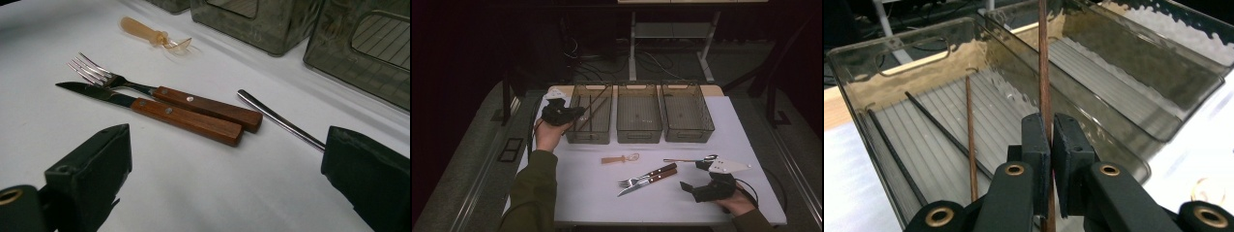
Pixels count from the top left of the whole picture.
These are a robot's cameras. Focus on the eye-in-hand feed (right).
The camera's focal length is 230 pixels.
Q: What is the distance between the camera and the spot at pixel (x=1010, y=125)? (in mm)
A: Around 277 millimeters
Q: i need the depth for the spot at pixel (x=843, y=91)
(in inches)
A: Around 7.4 inches
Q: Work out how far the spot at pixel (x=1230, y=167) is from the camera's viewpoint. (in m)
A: Around 0.277 meters
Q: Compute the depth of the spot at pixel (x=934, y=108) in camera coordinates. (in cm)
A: Around 28.0 centimeters
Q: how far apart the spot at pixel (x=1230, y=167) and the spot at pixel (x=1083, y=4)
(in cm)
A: Around 29.2 centimeters
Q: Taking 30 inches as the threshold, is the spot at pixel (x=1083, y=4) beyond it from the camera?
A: No
